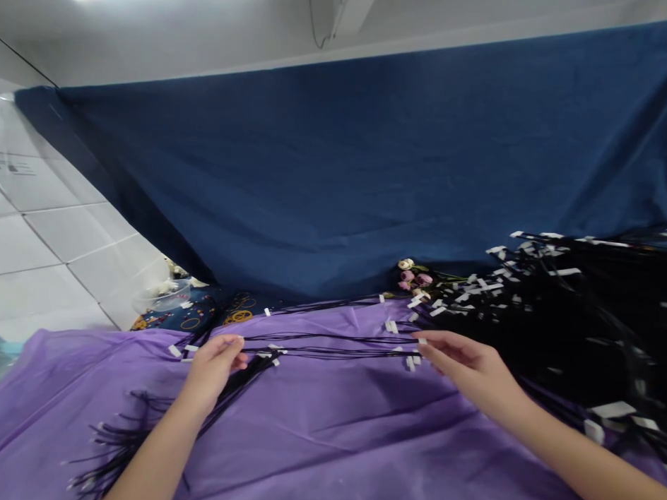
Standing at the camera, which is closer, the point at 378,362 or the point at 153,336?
the point at 378,362

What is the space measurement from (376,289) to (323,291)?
0.130 metres

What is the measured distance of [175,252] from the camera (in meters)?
0.536

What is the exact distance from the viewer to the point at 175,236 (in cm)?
50.4

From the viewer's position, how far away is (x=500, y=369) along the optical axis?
27.1cm

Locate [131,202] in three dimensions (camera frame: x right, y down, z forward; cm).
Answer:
(-47.3, -14.9, 44.5)

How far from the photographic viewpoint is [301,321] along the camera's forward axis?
46.3 centimetres

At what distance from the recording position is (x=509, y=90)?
54.2 centimetres

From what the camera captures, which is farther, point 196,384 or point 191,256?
point 191,256

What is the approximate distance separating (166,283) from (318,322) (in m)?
0.550

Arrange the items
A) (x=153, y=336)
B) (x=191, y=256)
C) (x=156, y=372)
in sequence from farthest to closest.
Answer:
(x=191, y=256), (x=153, y=336), (x=156, y=372)

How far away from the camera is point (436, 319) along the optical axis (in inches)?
18.21

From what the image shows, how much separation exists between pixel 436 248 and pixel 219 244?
52.9 centimetres

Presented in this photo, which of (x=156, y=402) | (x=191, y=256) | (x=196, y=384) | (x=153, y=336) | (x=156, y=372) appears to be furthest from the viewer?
(x=191, y=256)

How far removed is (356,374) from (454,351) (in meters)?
0.149

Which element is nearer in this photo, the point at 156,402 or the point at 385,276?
the point at 156,402

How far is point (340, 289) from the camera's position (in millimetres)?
541

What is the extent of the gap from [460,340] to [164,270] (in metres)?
0.822

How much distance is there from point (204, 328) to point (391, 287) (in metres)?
0.459

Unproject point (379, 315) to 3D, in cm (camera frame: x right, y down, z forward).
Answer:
(9.2, 18.2, 49.3)

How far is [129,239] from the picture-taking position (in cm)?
53.8

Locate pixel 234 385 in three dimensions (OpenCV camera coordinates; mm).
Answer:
(-159, 287, 340)

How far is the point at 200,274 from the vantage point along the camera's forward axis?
605mm
